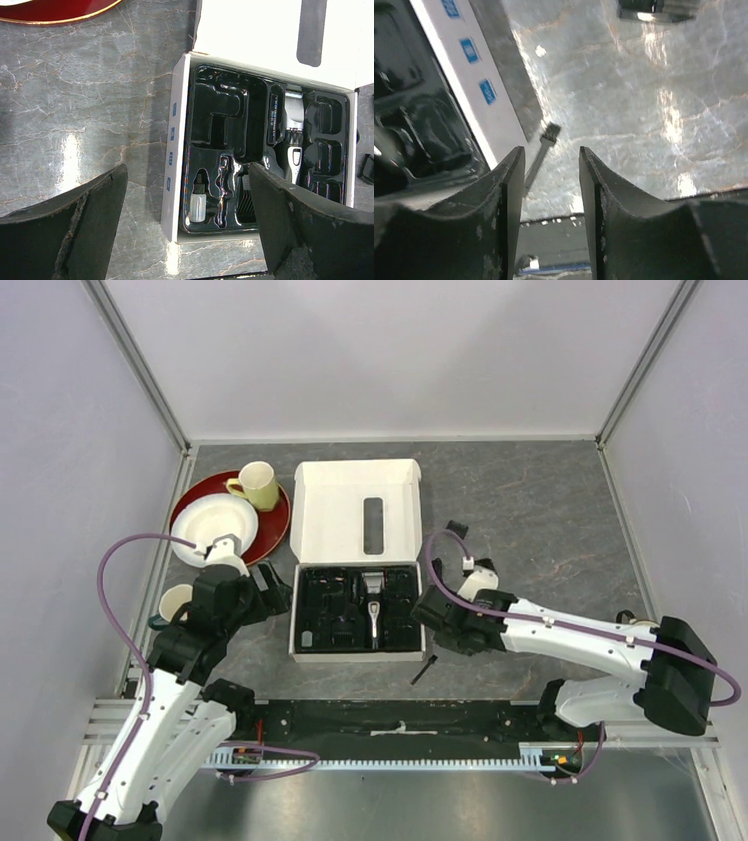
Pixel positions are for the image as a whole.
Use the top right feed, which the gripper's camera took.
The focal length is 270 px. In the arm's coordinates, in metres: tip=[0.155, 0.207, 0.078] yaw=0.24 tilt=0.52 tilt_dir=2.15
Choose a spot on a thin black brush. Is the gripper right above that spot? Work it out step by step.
Thin black brush: pixel (543, 148)
Spot straight below the gripper: (569, 108)
Gap right in the image ≈ -0.022 m
Gap up in the image ≈ -0.038 m
Image right, in the arm's axes = (cos(yaw), sin(yaw)) = (cos(0.24), sin(0.24)) = (0.971, 0.238)
Image up, in the arm's axes = (-sin(yaw), cos(yaw)) = (-0.238, 0.971)
Move = gap right · image right + gap up · image up = -0.022 · (0.971, 0.238) + (-0.038) · (-0.238, 0.971) = (-0.012, -0.042) m
Target = tip + move = (0.155, 0.207) + (-0.012, -0.042) = (0.143, 0.165) m
Distance to move = √((-0.012)² + (-0.042)²) = 0.044 m
Lined up (within 0.02 m)? 0.044 ≥ 0.02, so no
